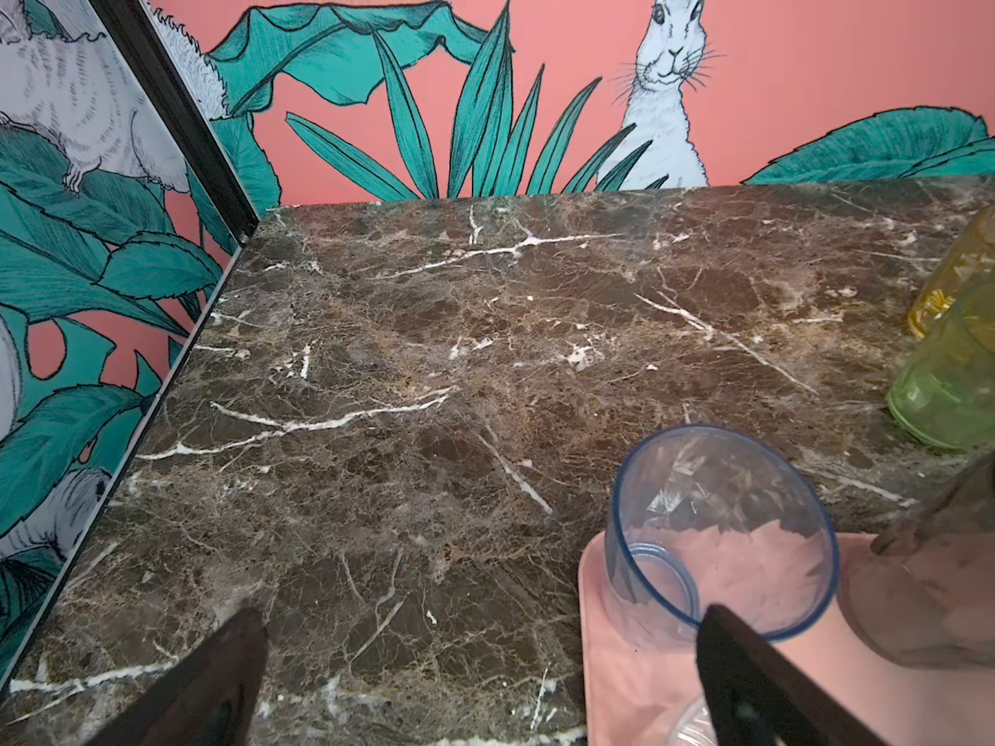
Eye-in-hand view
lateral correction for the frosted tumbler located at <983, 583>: right
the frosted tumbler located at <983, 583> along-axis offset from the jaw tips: 6 cm
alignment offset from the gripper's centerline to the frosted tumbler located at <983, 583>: 21 cm to the right, then 6 cm down
